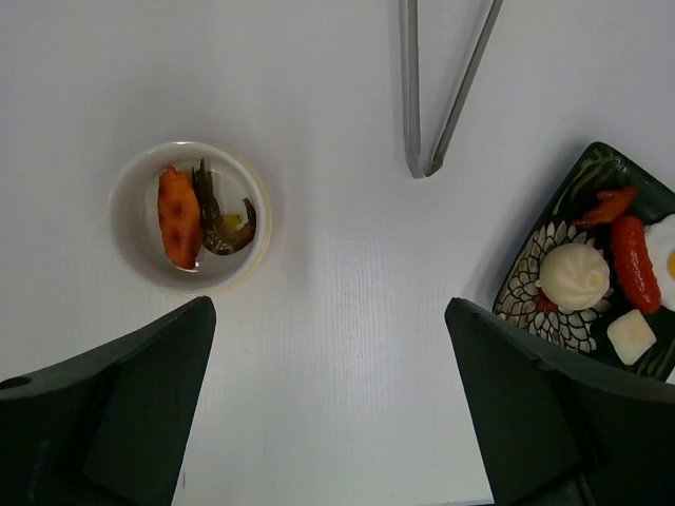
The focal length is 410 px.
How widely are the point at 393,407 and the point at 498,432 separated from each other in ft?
0.919

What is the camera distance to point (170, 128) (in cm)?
33.2

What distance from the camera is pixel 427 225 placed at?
367 millimetres

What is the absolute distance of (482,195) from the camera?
0.372m

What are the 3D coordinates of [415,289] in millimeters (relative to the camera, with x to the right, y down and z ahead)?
(68, 29, 369)

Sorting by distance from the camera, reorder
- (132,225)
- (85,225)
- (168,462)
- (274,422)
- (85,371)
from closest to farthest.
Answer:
(85,371), (168,462), (132,225), (85,225), (274,422)

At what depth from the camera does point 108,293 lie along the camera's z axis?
0.333m

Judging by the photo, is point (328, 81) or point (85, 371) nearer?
point (85, 371)

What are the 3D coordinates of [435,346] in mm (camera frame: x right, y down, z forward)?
(87, 82, 375)

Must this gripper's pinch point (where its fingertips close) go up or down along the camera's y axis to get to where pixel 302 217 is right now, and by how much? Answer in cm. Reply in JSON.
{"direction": "up", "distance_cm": 5.3}

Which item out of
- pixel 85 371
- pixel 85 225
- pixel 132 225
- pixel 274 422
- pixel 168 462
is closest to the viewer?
pixel 85 371

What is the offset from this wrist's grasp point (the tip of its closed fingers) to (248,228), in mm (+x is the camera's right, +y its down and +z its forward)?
(-70, -42, 179)

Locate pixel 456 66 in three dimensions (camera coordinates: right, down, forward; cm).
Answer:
(10.4, -16.8, 36.1)

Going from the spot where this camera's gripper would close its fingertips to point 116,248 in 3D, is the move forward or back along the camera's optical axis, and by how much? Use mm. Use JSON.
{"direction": "forward", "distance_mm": 133}

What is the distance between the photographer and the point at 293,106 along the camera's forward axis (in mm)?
345

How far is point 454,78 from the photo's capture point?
14.24 inches

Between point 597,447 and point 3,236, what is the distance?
40.0cm

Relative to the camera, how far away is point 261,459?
1.174ft

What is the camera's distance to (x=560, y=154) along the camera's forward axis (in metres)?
0.380

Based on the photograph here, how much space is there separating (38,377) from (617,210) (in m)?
0.422

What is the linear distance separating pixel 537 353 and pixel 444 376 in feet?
0.990

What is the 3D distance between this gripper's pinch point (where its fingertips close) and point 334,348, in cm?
22.1

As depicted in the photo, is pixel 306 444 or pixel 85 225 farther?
pixel 306 444

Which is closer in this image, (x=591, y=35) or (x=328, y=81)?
(x=328, y=81)

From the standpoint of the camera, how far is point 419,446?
1.240 ft

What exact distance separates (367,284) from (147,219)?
0.188m

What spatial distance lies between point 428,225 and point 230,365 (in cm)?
21.1
